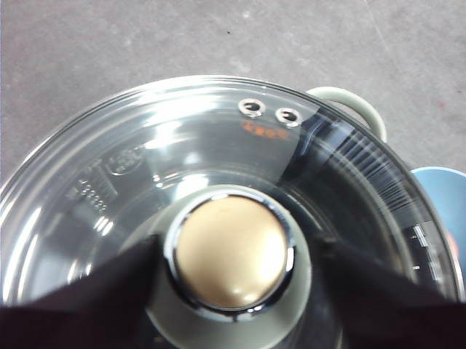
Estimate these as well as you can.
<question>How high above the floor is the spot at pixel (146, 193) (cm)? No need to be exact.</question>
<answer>Its height is 11 centimeters.</answer>
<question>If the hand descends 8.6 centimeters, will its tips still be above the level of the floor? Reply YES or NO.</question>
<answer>YES</answer>
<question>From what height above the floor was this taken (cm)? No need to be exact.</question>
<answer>The camera is at 30 centimeters.</answer>
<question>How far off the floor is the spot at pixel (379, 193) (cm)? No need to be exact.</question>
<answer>Its height is 13 centimeters.</answer>
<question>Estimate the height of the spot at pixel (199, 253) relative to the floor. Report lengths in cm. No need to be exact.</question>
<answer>It's 19 centimeters up.</answer>
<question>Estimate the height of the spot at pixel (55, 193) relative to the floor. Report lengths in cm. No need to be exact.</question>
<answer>Its height is 13 centimeters.</answer>
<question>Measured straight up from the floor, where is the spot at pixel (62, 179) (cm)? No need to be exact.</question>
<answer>It's 13 centimeters up.</answer>
